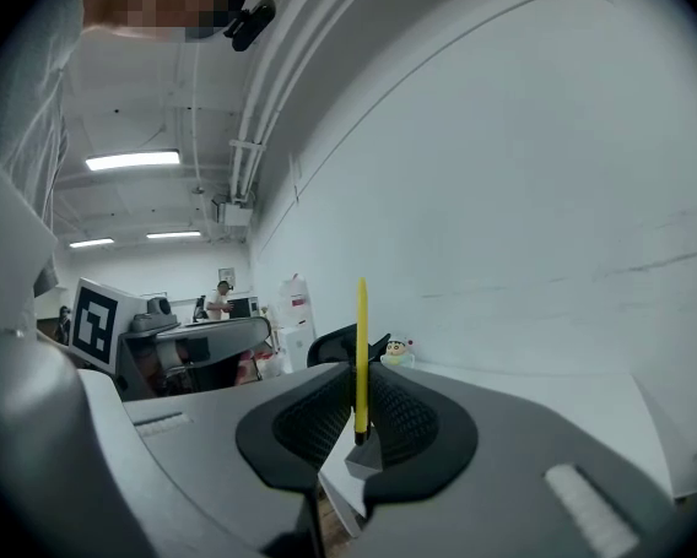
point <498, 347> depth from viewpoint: 0.51 m
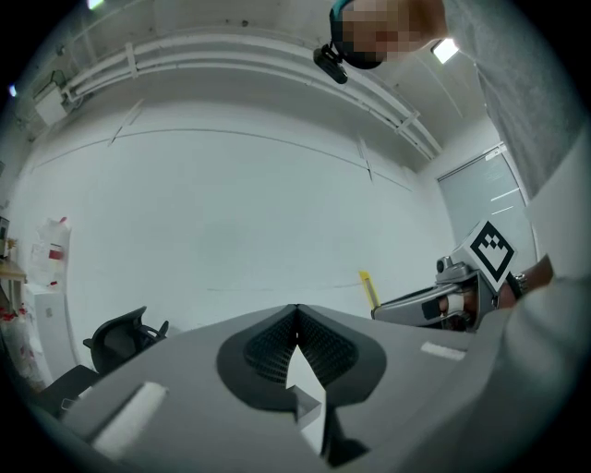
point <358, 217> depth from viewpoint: 1.05 m
